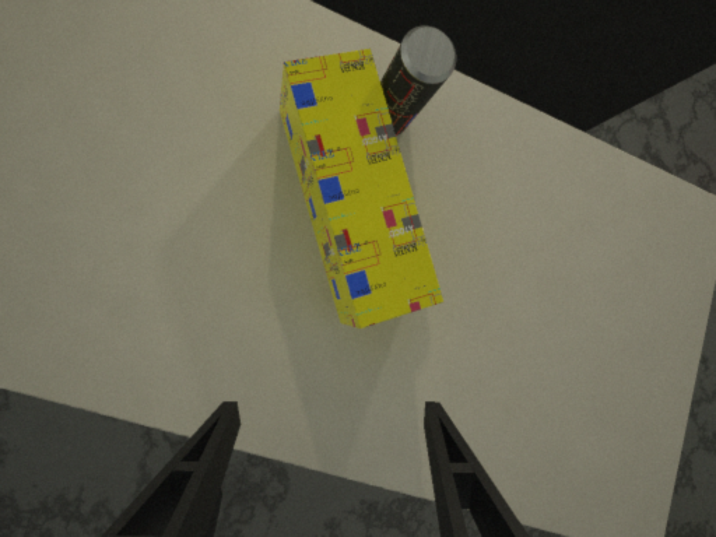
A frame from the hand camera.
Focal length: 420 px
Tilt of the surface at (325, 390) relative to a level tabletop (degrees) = 0
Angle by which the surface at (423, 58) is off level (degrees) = 0
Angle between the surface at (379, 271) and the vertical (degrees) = 90
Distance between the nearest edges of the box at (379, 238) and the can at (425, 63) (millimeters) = 12
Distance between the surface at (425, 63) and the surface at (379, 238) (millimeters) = 159
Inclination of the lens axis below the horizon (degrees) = 76
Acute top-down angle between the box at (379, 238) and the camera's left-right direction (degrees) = 74
